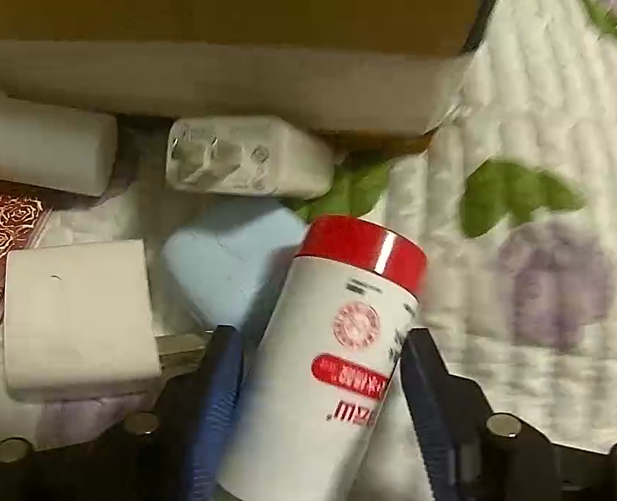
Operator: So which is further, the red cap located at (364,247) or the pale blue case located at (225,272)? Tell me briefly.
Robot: The pale blue case is the farther one.
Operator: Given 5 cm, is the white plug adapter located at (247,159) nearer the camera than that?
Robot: nope
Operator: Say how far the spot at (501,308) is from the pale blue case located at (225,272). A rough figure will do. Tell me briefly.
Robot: roughly 9 cm
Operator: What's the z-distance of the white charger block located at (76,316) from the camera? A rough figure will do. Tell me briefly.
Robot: 13 cm.
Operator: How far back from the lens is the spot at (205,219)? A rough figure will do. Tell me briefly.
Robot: Somewhere near 15 cm.
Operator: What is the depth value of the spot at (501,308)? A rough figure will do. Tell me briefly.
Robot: The depth is 13 cm.
